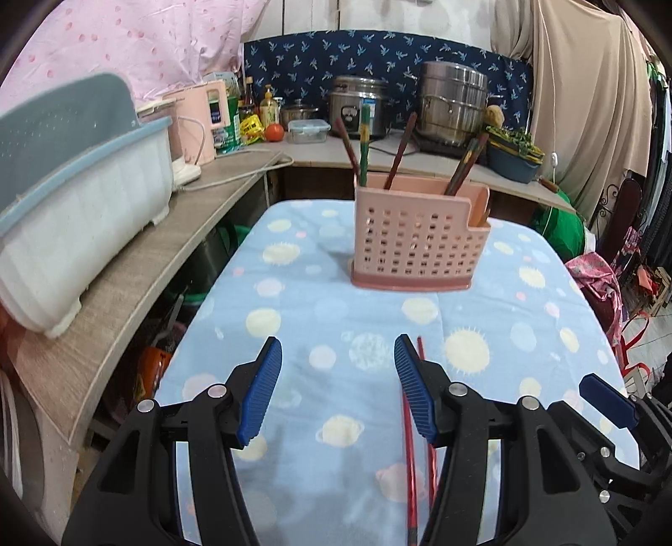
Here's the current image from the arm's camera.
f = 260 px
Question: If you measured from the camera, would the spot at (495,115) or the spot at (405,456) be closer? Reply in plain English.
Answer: The spot at (405,456) is nearer the lens.

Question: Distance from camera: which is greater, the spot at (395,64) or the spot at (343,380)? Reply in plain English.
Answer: Probably the spot at (395,64).

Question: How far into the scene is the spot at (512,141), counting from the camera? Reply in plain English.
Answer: The spot at (512,141) sits about 63.7 cm away.

